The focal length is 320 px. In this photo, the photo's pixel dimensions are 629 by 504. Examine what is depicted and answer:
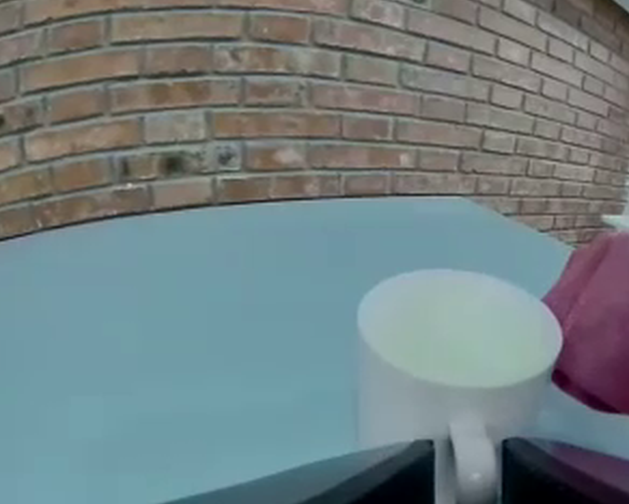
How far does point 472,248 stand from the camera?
1.375ft

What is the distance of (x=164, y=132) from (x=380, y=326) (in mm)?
598

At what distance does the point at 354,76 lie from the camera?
60.3 centimetres

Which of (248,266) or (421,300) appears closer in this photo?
(421,300)

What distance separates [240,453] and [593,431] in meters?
0.209

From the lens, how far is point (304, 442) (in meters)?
0.173

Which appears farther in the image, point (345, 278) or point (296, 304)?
point (345, 278)

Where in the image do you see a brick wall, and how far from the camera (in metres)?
(190, 61), 0.552 metres

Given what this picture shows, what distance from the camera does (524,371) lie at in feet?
0.282

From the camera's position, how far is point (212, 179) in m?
0.631

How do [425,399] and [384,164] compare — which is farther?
[384,164]

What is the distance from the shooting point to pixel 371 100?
62.6cm

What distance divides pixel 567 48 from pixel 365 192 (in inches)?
27.35

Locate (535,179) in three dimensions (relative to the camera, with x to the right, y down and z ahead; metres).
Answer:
(0.597, -0.221, 0.757)

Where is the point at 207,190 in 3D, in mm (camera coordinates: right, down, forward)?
(-198, -111, 636)

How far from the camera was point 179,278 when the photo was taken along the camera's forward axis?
0.380 m

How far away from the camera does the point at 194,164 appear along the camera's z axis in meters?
0.617

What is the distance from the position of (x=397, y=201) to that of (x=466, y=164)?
21.6 cm
